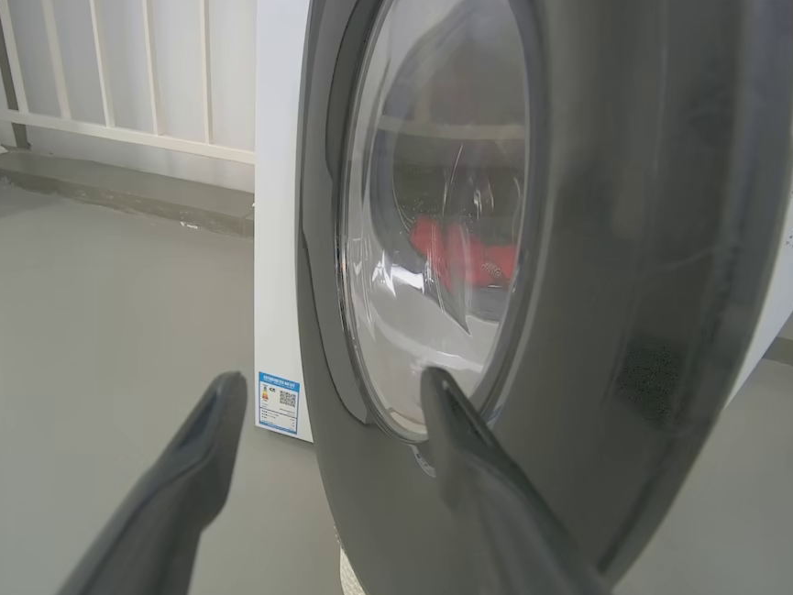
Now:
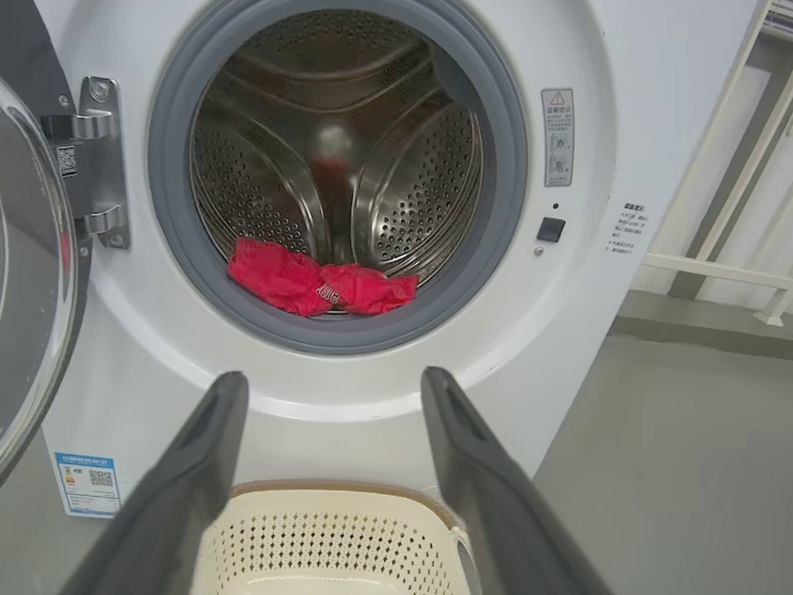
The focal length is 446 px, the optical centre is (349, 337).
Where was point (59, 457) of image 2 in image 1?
[261, 376]
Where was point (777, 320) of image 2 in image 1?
out of view
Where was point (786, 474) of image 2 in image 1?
out of view
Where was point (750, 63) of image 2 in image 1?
out of view
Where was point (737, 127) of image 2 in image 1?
out of view
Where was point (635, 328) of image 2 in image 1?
out of view
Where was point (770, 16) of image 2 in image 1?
out of view
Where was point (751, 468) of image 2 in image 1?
out of view
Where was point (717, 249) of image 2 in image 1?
out of view
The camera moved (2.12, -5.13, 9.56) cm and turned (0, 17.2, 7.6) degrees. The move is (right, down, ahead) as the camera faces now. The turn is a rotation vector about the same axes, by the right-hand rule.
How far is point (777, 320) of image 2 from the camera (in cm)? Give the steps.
Match in image 1: out of view, so can't triangulate
Estimated depth ≈ 139.0 cm
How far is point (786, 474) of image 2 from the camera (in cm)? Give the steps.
Match in image 1: out of view, so can't triangulate
Estimated depth ≈ 89.7 cm
